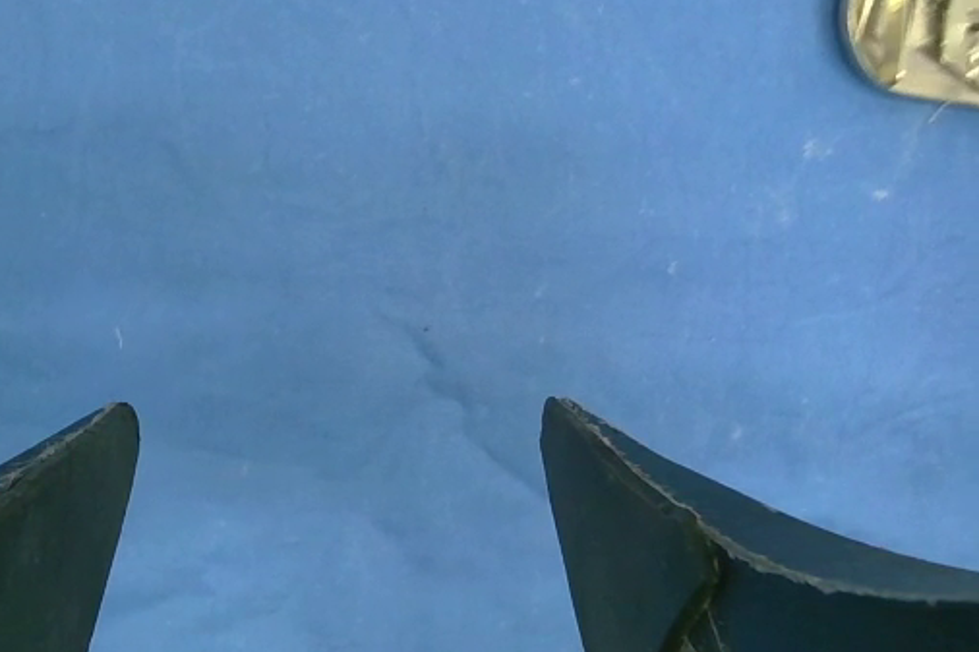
Give me the depth of the blue cloth at (327, 142).
(A) 25.6 centimeters
(B) 12.5 centimeters
Answer:
A
What lateral offset do the fingertips have to make up to be aligned with the blue cloth at (327, 142)?
Answer:
0.9 centimeters left
